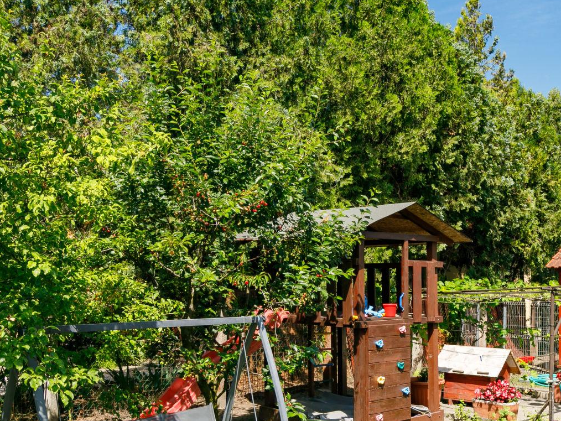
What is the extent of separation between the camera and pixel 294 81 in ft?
66.7

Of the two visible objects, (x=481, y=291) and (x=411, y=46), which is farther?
(x=411, y=46)

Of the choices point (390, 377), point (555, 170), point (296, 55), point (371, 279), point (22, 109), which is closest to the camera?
point (22, 109)

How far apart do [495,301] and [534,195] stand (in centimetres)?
1348

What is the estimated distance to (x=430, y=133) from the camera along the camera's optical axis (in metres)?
20.7

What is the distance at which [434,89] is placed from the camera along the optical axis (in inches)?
845

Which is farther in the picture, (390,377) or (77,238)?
(390,377)

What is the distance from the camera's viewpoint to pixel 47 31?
15265 mm

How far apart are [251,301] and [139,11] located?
13.9 metres

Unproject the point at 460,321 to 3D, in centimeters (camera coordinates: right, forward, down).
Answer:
(432, 1463, 266)

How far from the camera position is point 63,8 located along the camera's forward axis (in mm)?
17345

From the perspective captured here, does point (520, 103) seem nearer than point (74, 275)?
No

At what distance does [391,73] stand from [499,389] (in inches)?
488

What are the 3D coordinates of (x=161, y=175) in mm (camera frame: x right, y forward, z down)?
(-1411, 7700, -395)

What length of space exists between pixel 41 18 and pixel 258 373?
10.6 meters

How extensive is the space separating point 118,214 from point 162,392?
16.9 feet

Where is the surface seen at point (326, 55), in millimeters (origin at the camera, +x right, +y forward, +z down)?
(1524, 20820, -4930)

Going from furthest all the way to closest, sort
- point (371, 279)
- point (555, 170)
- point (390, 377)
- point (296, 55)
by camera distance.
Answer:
point (555, 170)
point (296, 55)
point (371, 279)
point (390, 377)

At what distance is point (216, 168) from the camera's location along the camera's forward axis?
785cm

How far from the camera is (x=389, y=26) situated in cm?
2132

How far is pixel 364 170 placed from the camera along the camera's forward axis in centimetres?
2067

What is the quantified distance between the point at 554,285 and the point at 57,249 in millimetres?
13708

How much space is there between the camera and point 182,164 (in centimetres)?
735
